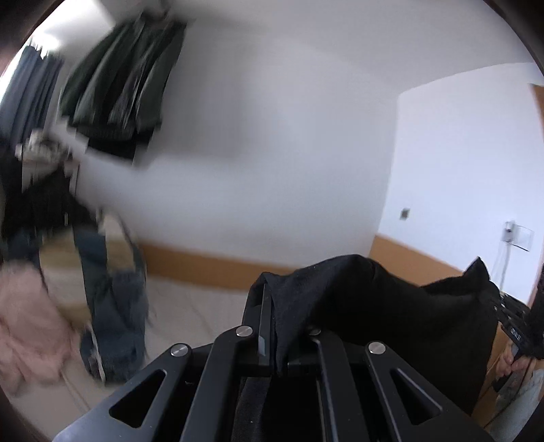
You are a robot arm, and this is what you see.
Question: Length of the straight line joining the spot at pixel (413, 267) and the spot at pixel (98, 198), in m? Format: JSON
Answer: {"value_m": 1.993}

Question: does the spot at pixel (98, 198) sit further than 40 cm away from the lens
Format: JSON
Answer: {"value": true}

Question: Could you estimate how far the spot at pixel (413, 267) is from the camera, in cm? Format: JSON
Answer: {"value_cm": 103.0}

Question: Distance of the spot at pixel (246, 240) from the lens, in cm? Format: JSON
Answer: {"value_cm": 121.7}

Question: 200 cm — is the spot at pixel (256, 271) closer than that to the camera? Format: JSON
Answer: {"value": true}

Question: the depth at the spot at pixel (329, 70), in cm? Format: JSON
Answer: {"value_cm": 109.7}

